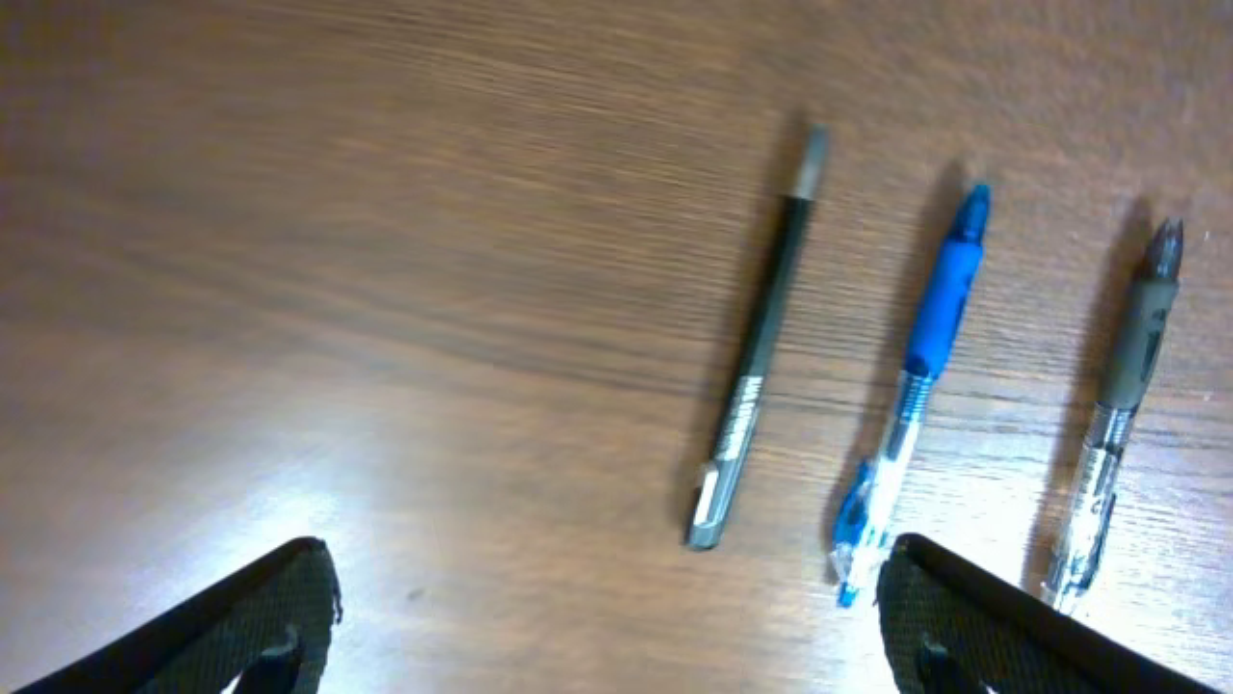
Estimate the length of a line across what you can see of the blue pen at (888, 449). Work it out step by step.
True span ≈ 14.3 cm
Opposite edges: (840, 603), (971, 192)
Span in the image = √((971 − 840)² + (603 − 192)²) = 431 px
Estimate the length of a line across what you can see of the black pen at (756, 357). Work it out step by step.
True span ≈ 13.8 cm
Opposite edges: (700, 548), (824, 131)
Span in the image = √((824 − 700)² + (548 − 131)²) = 435 px
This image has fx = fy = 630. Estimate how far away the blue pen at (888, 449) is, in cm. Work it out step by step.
Depth = focal length × true span / span in the image = 630 × 14.3 / 431 = 20.9 cm
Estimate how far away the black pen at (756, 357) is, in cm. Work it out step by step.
Depth = focal length × true span / span in the image = 630 × 13.8 / 435 = 20.0 cm
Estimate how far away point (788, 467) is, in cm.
21.0
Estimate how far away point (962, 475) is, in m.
0.21
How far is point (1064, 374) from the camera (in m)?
0.20
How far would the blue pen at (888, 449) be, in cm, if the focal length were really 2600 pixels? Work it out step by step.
Depth = focal length × true span / span in the image = 2600 × 14.3 / 431 = 86.3 cm
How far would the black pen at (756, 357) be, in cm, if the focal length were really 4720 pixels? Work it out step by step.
Depth = focal length × true span / span in the image = 4720 × 13.8 / 435 = 149.7 cm
